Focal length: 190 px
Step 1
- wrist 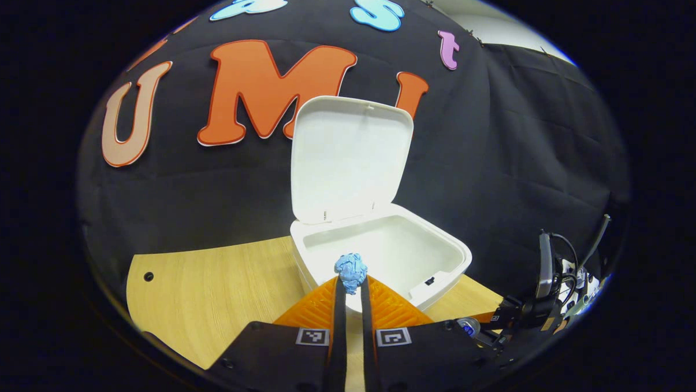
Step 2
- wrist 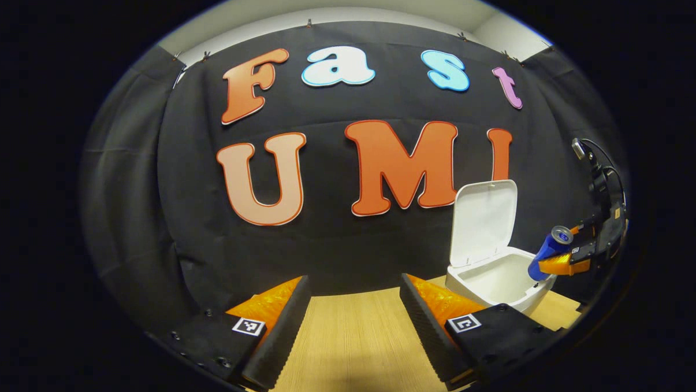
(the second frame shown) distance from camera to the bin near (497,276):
31.6 centimetres.
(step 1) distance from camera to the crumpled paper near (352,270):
12.8 centimetres.
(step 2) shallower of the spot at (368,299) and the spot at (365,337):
The spot at (365,337).
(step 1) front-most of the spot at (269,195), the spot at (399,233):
The spot at (399,233).
